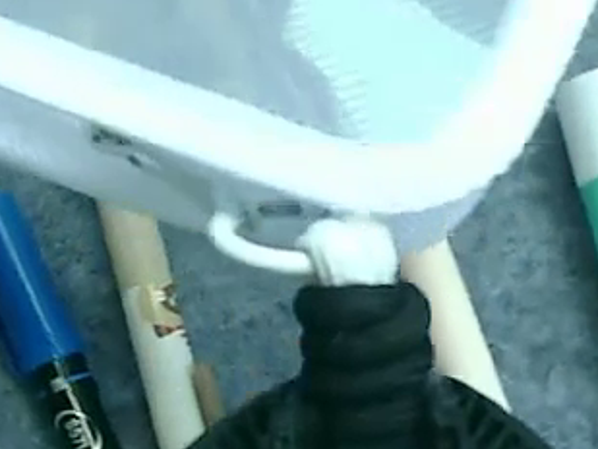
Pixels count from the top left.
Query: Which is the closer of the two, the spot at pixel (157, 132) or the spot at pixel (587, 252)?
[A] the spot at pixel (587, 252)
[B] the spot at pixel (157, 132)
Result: [B]
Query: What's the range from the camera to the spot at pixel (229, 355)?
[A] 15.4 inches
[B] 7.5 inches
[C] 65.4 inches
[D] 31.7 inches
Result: [B]
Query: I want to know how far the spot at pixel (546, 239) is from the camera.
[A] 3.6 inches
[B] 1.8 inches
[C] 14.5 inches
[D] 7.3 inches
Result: [D]
